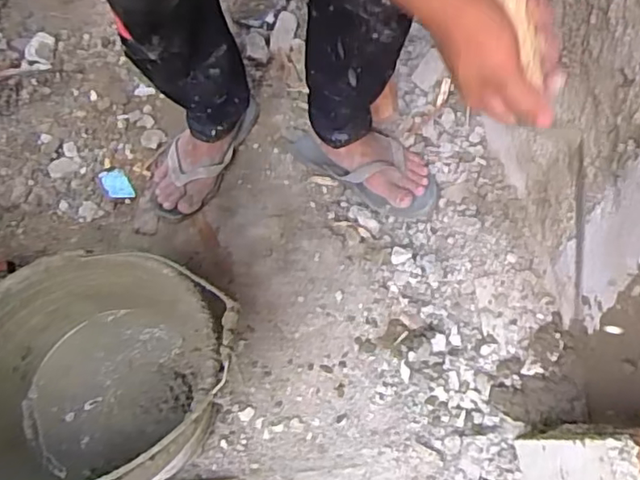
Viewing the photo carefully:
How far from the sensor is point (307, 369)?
0.790m

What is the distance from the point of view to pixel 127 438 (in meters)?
0.723

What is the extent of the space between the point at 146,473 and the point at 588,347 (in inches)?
19.24

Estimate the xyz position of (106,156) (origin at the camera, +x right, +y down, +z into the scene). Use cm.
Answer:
(-36.1, -14.4, 101.5)

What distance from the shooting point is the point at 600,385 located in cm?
64.8

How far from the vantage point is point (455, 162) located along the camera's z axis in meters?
0.907

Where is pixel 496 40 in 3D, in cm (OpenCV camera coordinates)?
(12.0, -13.6, 39.2)

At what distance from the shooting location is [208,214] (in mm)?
947

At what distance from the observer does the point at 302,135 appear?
0.999m

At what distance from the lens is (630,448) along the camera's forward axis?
43.3 centimetres

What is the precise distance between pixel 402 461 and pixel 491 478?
0.105 meters

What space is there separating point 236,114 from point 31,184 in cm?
38.0

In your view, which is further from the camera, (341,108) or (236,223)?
(236,223)

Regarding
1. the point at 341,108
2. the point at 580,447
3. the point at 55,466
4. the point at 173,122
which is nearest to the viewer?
the point at 580,447

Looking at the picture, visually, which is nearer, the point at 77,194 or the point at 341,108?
the point at 341,108

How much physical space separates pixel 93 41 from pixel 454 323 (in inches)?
31.62

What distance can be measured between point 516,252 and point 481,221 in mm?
65

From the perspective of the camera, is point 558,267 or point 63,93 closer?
point 558,267

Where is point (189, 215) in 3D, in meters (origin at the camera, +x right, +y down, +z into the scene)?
(-0.206, -0.039, 0.943)

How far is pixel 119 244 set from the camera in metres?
0.943

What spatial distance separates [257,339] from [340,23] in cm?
42.5

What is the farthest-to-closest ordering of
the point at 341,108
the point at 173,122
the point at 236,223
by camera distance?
the point at 173,122
the point at 236,223
the point at 341,108

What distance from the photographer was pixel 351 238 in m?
0.871
